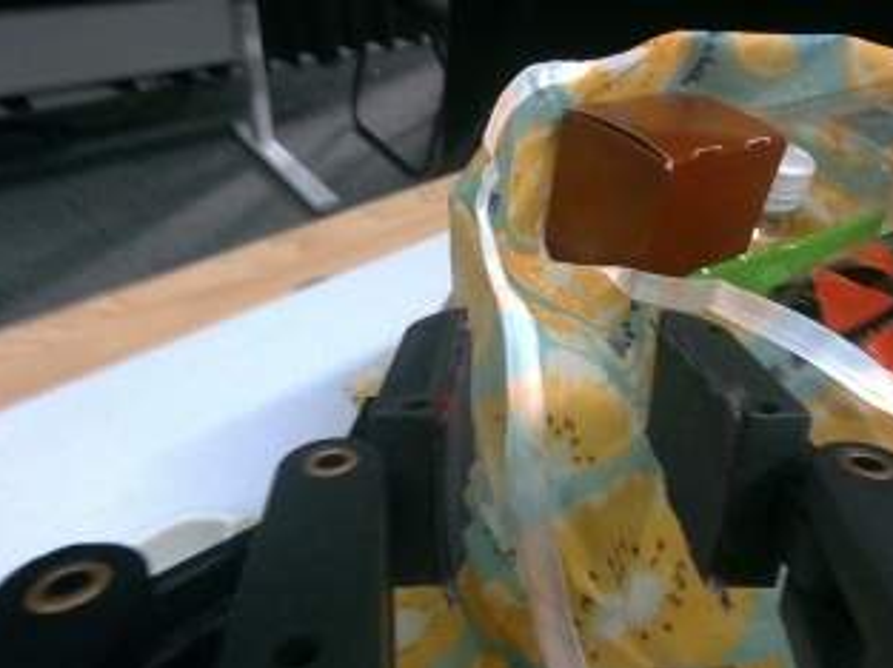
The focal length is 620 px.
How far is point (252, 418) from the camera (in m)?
0.318
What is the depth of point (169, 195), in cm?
151.3
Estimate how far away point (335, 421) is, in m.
0.324
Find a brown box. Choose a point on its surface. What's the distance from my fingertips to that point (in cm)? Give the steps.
Where the fingertips would meet: pixel (560, 355), depth ≈ 11.2 cm
Brown box: pixel (666, 178), depth ≈ 17.0 cm
Ahead = object depth - fingertip depth = 17.0 - 11.2 = 5.8 cm
Right of the fingertips ≈ 3.4 cm
Down from the fingertips ≈ -4.7 cm
Straight-line distance = √(ahead² + right² + down²) = √(5.8² + 3.4² + (-4.7)²) = 8.2 cm
